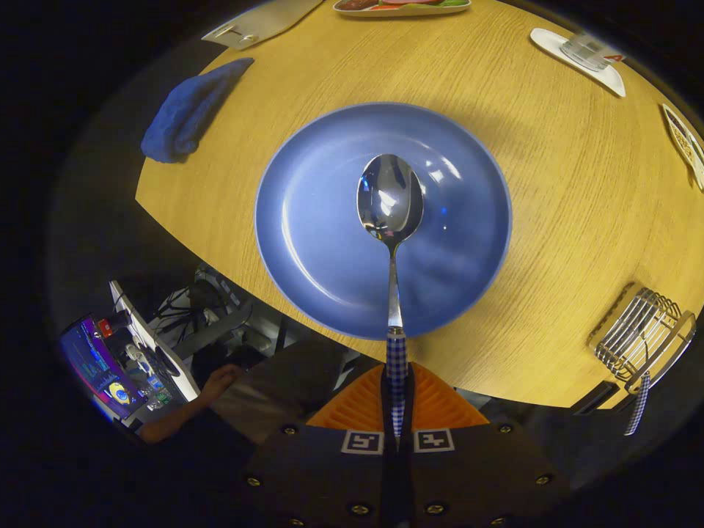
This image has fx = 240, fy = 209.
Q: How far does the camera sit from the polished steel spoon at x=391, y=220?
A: 156 mm
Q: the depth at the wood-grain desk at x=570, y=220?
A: 136 mm
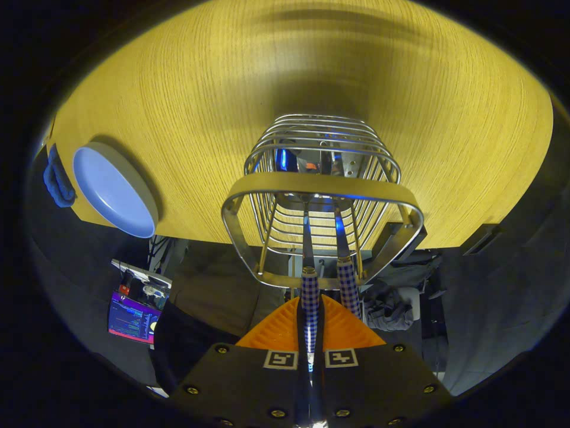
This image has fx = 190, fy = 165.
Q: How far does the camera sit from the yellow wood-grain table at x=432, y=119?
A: 113 mm
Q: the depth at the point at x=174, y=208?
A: 263 mm
